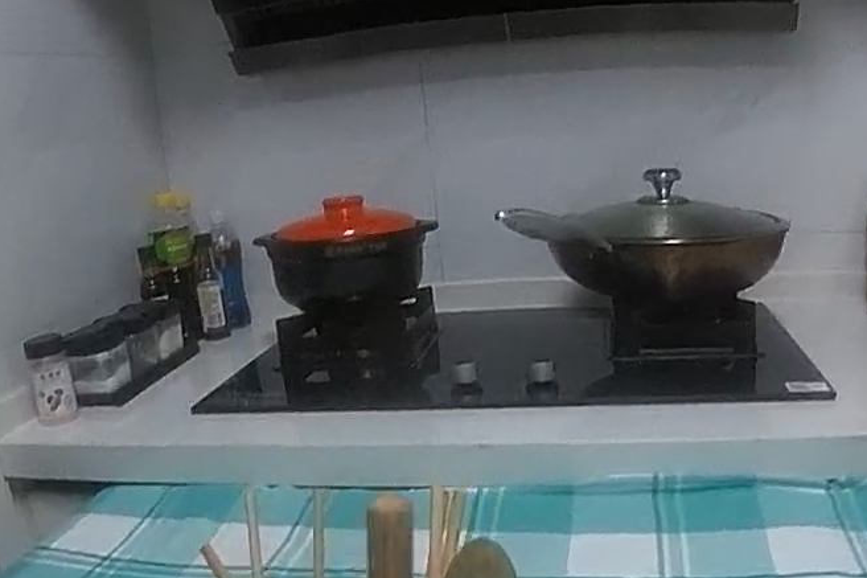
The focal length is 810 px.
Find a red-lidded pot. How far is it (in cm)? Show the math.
Pixel: (357, 251)
Edges: (271, 260), (423, 241)
Size in pixels = √((423 - 271)² + (260 - 241)²) = 153 px
Actual size ≈ 20.2 cm
Distance = focal length · actual size / size in pixels = 810 · 20.2 / 153 = 106.9 cm
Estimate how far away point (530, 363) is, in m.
1.001
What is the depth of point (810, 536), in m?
0.644
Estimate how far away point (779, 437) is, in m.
0.720
